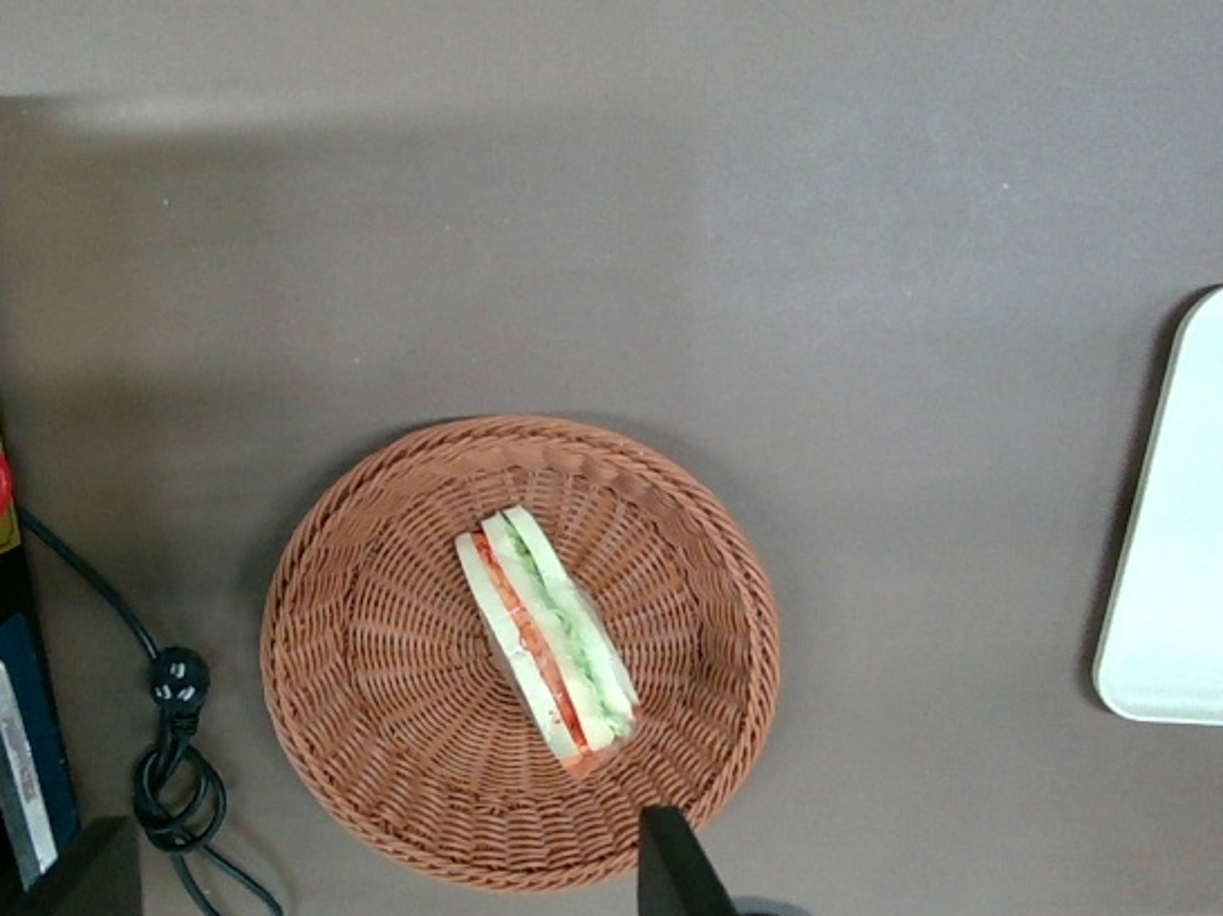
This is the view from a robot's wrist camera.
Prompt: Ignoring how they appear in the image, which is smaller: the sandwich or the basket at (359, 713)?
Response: the sandwich

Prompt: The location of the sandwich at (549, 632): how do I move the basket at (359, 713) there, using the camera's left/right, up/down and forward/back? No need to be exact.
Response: right 5 inches, up 3 inches, back 4 inches

